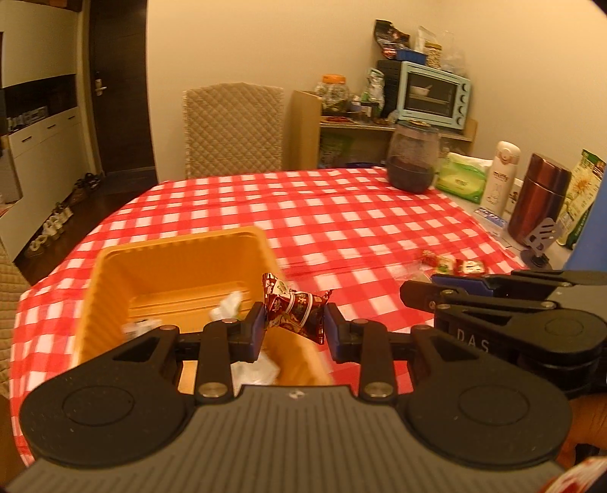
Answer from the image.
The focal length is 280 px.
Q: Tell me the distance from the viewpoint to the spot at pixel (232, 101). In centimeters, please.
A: Maybe 109.4 cm.
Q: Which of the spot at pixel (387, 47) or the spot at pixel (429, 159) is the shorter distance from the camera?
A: It looks like the spot at pixel (429, 159) is nearer.
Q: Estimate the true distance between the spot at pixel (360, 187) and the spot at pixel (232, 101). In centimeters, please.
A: roughly 77.3 cm
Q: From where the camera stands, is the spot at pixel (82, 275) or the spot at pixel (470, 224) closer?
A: The spot at pixel (82, 275) is in front.
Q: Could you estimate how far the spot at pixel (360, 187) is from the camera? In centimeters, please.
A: It's roughly 64.8 cm from the lens.
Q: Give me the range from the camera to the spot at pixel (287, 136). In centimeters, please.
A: Close to 145.3 cm.
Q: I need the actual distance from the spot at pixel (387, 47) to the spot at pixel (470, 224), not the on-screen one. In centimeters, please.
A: Approximately 119.2 cm.
